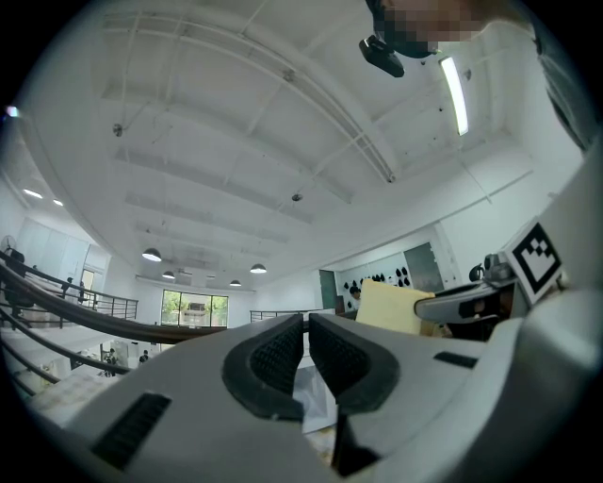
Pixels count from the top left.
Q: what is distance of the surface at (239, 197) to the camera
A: Its depth is about 130.0 in.
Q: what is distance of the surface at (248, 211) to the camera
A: Its depth is about 152.4 in.
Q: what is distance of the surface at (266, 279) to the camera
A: Its depth is about 242.2 in.
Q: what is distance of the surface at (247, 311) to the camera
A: Its depth is about 237.5 in.
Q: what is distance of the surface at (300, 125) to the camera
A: Its depth is about 77.5 in.
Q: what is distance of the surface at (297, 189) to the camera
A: Its depth is about 131.2 in.
